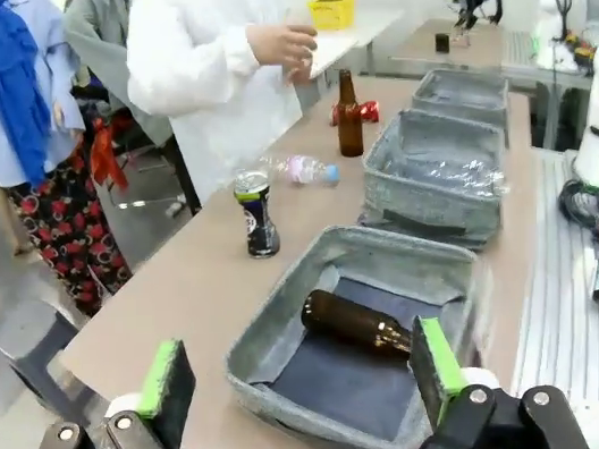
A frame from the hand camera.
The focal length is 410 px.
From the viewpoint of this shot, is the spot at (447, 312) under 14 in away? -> No.
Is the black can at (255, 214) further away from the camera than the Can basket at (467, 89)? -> No.
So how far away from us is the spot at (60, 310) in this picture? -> Roughly 185.2 cm.
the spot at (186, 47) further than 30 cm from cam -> Yes.
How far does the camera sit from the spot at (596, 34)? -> 195.8 cm, roughly.
